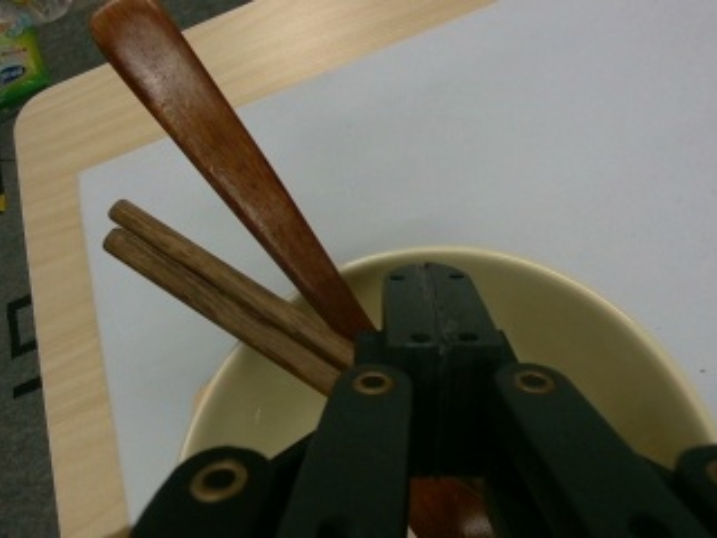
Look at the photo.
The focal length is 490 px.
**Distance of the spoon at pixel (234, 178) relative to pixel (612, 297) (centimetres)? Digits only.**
14.2

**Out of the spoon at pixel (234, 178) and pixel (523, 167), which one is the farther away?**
pixel (523, 167)

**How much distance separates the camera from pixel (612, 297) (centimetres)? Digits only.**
17.6

